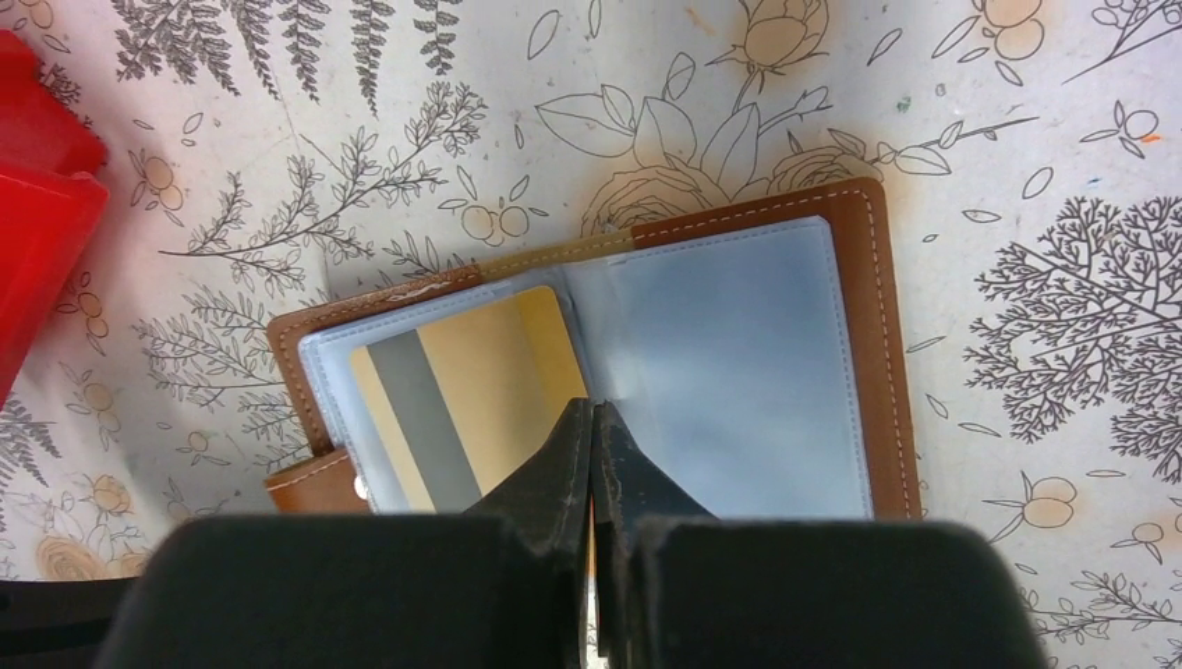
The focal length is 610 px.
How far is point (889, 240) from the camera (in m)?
0.140
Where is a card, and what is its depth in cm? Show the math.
Position in the image: (470, 382)
Opposite edges: (380, 440), (578, 368)
Span in the image = sqrt((578 - 380)^2 + (440 - 368)^2) = 211 px
Real span ≈ 5.2 cm
Distance from the camera = focal length * real span / span in the image = 610 * 5.2 / 211 = 15.0 cm
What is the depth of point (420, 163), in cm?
16.1
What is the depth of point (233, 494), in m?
0.218
